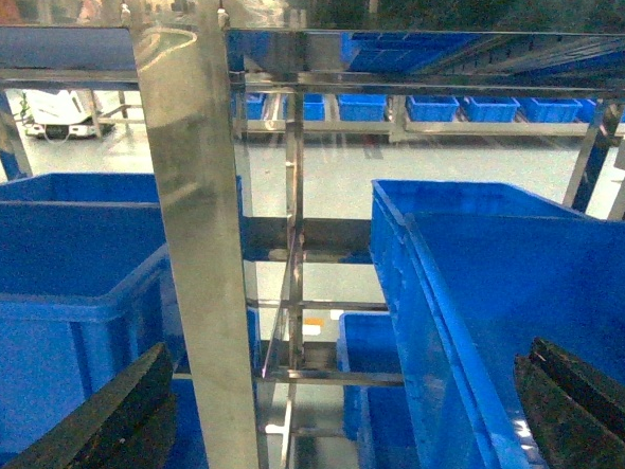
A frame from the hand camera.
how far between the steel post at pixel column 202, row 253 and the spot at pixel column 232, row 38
9.9 centimeters
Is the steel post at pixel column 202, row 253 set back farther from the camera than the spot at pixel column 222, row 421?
no
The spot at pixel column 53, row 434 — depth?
6.9 centimeters
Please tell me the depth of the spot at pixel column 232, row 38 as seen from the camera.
18.3 centimeters
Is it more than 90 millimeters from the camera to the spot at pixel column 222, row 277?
yes
